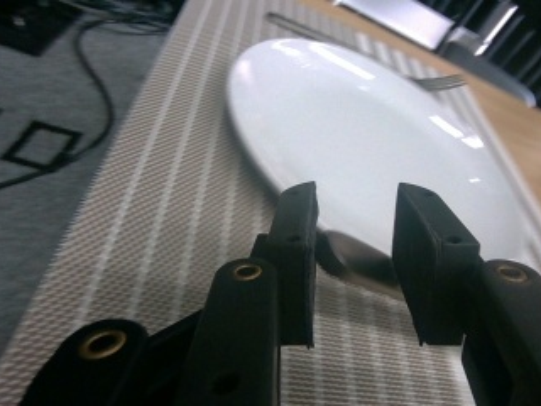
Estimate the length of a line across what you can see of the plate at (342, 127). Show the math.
True size: about 19.0 cm
Opposite edges: (229, 76), (521, 243)
Size in pixels = sqrt((521 - 229)^2 + (243 - 76)^2) = 336 px
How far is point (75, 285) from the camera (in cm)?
11.2
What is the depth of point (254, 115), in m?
0.190
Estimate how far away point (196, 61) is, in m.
0.216
